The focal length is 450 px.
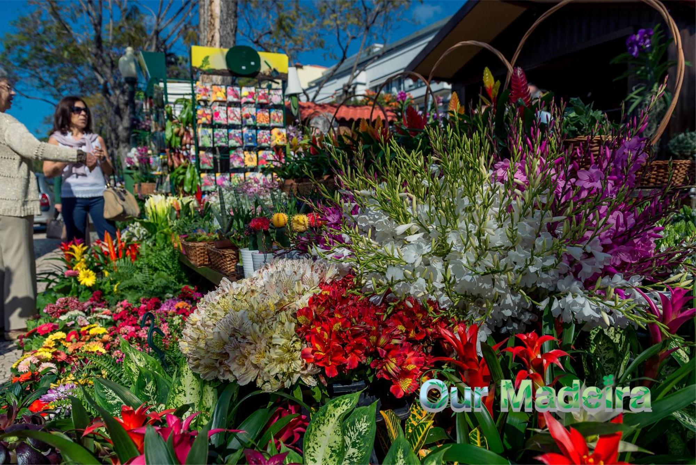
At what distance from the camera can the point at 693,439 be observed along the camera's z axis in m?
1.04

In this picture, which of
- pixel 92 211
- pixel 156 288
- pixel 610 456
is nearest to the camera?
pixel 610 456

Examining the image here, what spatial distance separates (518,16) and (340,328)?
291 inches

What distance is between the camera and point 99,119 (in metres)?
30.5

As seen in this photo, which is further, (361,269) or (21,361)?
(21,361)

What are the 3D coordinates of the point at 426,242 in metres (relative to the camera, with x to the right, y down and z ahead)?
(0.22, 0.03, 1.26)

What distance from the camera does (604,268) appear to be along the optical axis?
1253 mm

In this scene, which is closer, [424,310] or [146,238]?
[424,310]

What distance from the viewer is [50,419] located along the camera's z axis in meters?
1.67

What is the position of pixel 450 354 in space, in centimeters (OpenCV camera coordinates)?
(29, 34, 127)

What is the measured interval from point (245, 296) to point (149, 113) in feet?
33.3

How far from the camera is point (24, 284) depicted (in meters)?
3.80

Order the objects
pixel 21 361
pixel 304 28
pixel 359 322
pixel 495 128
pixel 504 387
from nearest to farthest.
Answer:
1. pixel 504 387
2. pixel 359 322
3. pixel 495 128
4. pixel 21 361
5. pixel 304 28

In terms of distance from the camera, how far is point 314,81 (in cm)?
3281

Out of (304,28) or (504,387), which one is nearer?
(504,387)

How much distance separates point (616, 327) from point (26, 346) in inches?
150

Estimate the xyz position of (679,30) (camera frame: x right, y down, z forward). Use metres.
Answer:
(4.01, -2.44, 5.44)

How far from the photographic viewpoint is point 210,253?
3.21 meters

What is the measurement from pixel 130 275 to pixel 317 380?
3.56 m

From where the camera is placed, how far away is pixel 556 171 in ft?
4.05

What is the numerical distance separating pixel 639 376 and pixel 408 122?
1.75m

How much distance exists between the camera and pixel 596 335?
1.30 meters

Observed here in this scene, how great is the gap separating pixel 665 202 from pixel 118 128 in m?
20.4
